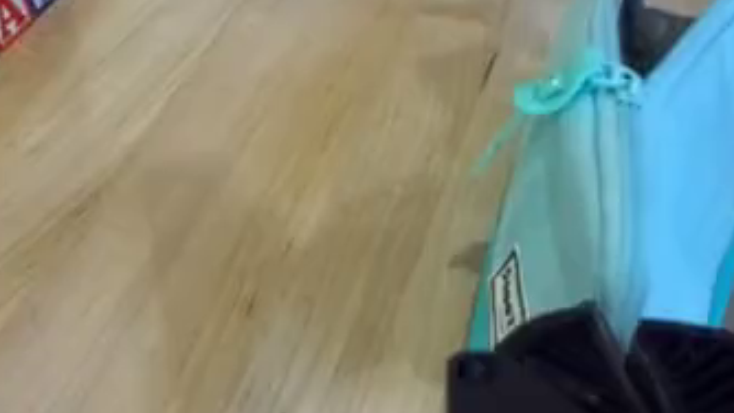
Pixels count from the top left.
Query: Tell me the distance from the camera to the spot at pixel (379,233). Give it in cm.
Result: 33.3
Query: Along the viewing direction, how far away is the spot at pixel (370,352), in cm?
Result: 29.7
Query: Which one is closer up, the spot at pixel (126,194) or the spot at pixel (130,53)?
Result: spot at pixel (126,194)
